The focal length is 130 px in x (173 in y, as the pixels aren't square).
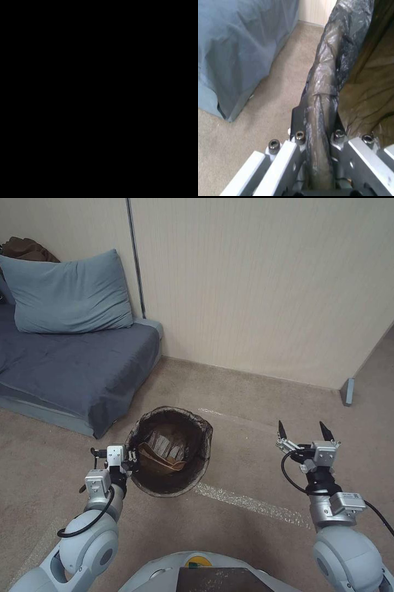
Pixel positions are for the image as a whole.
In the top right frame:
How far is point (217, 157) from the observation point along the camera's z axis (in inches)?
16.59

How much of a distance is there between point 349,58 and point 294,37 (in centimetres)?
77.1

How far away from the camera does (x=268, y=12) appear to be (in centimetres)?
44.2

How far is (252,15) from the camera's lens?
373mm

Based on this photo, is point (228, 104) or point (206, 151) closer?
point (228, 104)

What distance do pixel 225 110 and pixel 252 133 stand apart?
0.145 meters

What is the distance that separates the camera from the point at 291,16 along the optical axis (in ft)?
2.236

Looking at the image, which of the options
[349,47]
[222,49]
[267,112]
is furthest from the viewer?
[267,112]

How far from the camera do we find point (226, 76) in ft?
1.041

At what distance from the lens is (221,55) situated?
0.296 meters

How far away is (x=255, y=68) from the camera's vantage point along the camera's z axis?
0.398 metres

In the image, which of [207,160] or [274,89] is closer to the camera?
[207,160]

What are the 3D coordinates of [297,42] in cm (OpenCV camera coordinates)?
(0.6, -25.6, 82.7)

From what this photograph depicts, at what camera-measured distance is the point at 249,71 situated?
0.378 meters

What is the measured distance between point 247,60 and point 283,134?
22.6 cm

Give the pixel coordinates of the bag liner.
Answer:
(331, 71)

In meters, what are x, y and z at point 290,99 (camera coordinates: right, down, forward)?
(-0.022, 0.004, 0.570)

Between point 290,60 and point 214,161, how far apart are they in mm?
478
